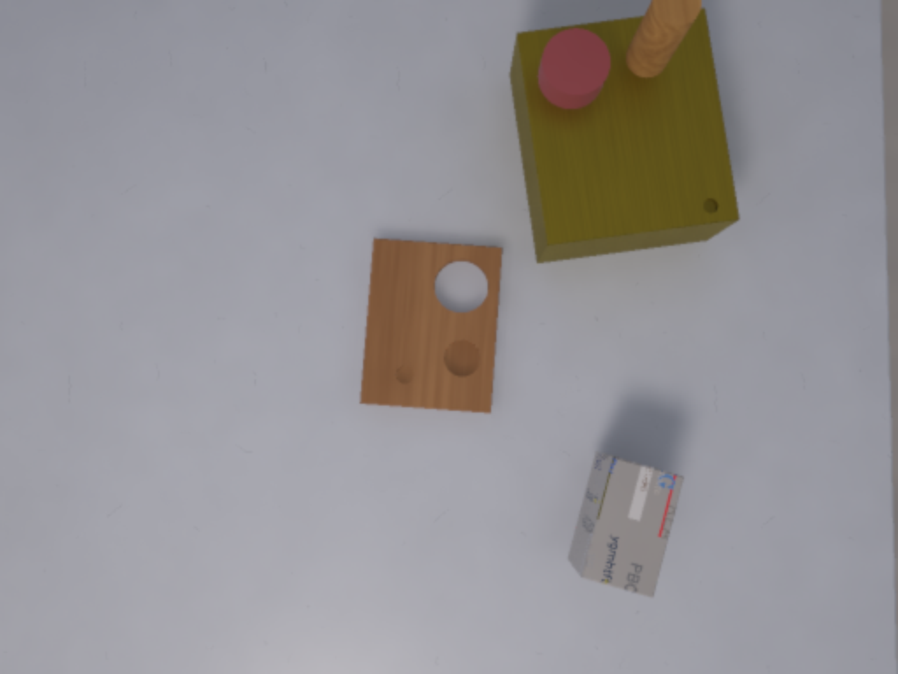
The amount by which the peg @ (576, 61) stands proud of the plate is 2.1 cm.
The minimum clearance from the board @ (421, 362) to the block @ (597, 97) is 2.0 cm.
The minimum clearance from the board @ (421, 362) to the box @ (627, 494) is 6.6 cm.
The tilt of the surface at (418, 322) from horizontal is 0 deg.
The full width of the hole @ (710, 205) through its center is 0.8 cm.
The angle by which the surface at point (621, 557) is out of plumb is 90 deg.
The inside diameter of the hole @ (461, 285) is 3.2 cm.
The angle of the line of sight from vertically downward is 5 deg.
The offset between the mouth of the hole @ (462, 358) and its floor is 0.4 cm.
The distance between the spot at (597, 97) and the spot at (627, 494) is 21.3 cm.
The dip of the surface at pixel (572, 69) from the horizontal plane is 0 deg.
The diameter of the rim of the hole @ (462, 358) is 2.2 cm.
